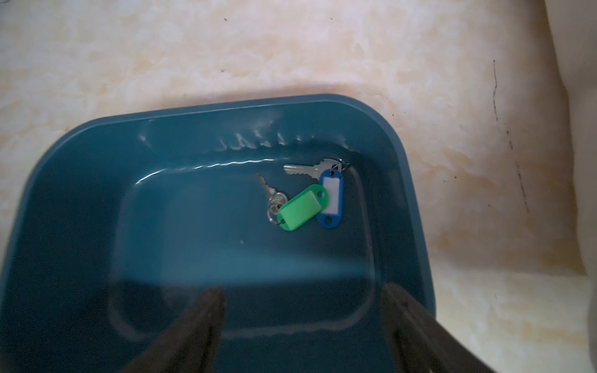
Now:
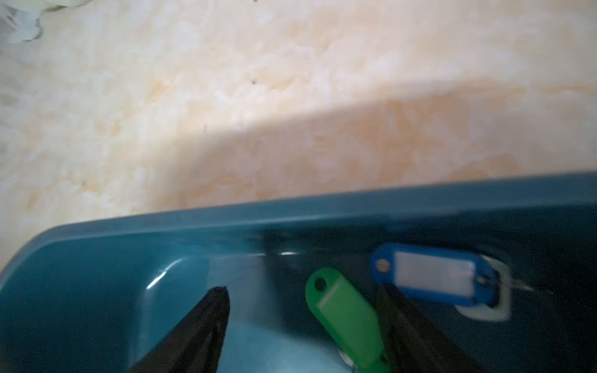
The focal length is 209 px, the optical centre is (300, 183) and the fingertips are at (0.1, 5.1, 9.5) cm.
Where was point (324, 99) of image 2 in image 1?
[267, 86]
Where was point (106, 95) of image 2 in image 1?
[92, 63]
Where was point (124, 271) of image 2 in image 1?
[119, 173]
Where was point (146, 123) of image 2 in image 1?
[133, 88]
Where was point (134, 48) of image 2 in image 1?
[122, 31]
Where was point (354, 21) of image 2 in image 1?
[286, 45]
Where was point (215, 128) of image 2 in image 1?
[193, 96]
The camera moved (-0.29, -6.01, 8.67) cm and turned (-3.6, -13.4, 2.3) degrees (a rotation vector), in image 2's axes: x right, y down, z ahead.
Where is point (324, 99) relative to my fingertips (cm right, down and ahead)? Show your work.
In image 1: (267, 86)
Lens distortion: small, but non-square pixels can throw off triangulation
Depth ≈ 13.0 cm
Right of the camera ≈ 1.5 cm
Down from the camera ≈ -4.9 cm
From the fingertips = (right, down, depth) - fingertips = (1.5, -4.9, 13.0) - (0.1, 5.1, 9.5) = (1.4, -10.0, 3.5) cm
Between the fingers? no
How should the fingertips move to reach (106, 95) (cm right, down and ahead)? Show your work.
In image 1: (92, 63)
Lens distortion: small
Corrected for the turn = (92, 63) rotated by (3.6, 13.4, -2.3) degrees = (163, 74)
Shift in x = 163 - 106 = 57 px
Pixels from centre = 163 - 300 = -137 px
Depth = (focal length × move right - pixels from centre × move ahead) / shift = (209 × (-0.29) - (-137) × 8.67) / 57 = (-60.61 - (-1187.79)) / 57 = 1127.18 / 57 = 19.8 cm
Right of the camera ≈ -18.5 cm
Down from the camera ≈ -7.8 cm
From the fingertips = (right, down, depth) - fingertips = (-18.5, -7.8, 19.8) - (0.1, 5.1, 9.5) = (-18.6, -12.9, 10.3) cm
Between the fingers? no
